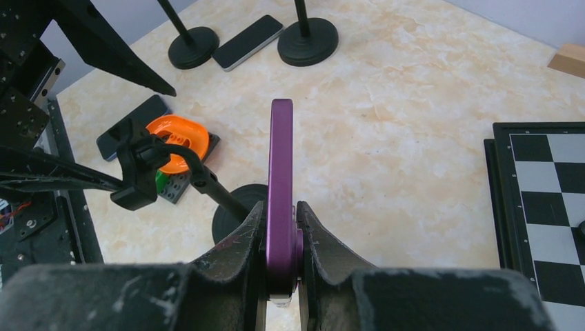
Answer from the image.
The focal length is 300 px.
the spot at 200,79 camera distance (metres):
0.58
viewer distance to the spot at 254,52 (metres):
0.57
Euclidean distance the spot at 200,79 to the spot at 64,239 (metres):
0.36
